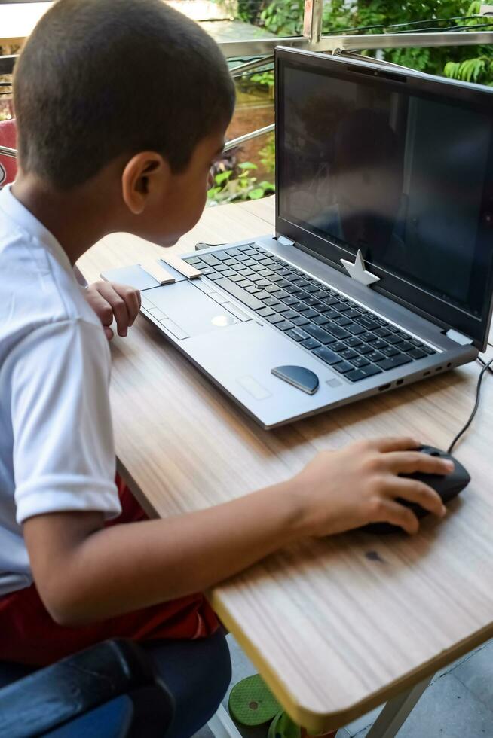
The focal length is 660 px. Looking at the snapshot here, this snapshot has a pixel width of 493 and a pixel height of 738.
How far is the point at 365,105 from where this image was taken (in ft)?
2.91

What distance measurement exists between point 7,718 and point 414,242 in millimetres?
707

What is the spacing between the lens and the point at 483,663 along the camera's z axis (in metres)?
1.36

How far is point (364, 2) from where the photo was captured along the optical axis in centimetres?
371

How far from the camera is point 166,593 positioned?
21.1 inches

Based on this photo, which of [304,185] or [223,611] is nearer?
[223,611]

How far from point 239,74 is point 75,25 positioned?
1246 mm

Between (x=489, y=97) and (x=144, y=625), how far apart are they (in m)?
0.69

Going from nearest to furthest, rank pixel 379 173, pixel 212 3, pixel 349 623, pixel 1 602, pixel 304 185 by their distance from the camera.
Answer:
pixel 349 623 < pixel 1 602 < pixel 379 173 < pixel 304 185 < pixel 212 3

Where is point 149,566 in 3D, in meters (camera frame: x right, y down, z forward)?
(-0.08, 0.16, 0.53)

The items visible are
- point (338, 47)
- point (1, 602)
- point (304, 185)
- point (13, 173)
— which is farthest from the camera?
point (338, 47)

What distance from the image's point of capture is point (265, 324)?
2.90 ft

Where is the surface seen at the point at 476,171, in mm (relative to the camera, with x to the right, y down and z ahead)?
(263, -227, 756)

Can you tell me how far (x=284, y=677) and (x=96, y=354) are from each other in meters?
0.30

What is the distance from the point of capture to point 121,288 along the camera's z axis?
921mm

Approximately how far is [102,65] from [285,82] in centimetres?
51

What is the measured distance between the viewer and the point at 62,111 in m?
0.61

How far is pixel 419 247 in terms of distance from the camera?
2.86 feet

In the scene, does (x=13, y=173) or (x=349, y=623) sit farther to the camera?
(x=13, y=173)

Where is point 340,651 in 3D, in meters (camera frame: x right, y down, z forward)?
(0.07, 0.21, 0.48)

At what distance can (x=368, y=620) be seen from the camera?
509 millimetres

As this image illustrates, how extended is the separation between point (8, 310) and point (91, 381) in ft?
0.32
